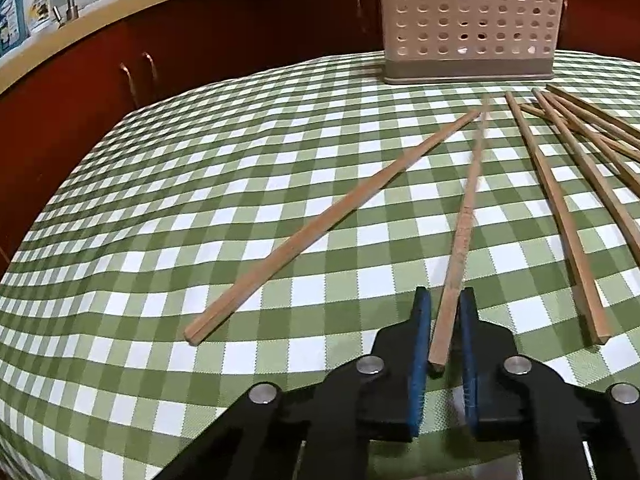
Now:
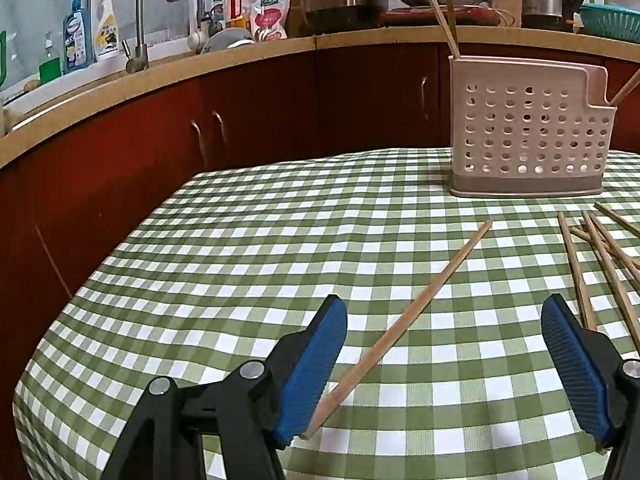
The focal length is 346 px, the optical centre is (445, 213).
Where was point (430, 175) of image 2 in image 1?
[363, 70]
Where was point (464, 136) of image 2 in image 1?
[395, 18]
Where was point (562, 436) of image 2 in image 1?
[534, 330]
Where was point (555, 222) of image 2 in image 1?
[502, 101]
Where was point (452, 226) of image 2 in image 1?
[384, 109]
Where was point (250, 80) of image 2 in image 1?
[179, 15]
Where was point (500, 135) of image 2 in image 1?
[435, 14]
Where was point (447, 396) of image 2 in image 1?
[376, 285]
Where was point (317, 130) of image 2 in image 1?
[252, 60]
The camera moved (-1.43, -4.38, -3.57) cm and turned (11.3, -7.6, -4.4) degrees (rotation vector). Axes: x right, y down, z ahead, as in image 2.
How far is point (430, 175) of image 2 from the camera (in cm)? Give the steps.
Match in image 1: (363, 70)
Lens distortion: too large to triangulate
Estimated depth ≈ 42.2 cm
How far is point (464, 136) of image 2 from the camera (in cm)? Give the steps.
Match in image 1: (395, 18)
Lens distortion: too large to triangulate
Estimated depth ≈ 34.2 cm
